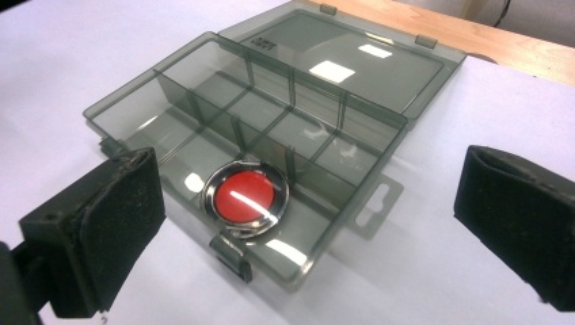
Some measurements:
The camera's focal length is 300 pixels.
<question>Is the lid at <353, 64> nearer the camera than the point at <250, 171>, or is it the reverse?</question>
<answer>point at <250, 171></answer>
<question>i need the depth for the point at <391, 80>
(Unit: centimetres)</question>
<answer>27.3</answer>
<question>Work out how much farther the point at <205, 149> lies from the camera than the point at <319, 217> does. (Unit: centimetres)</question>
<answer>4.3</answer>
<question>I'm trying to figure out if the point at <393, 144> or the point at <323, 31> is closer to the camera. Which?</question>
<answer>point at <393, 144></answer>
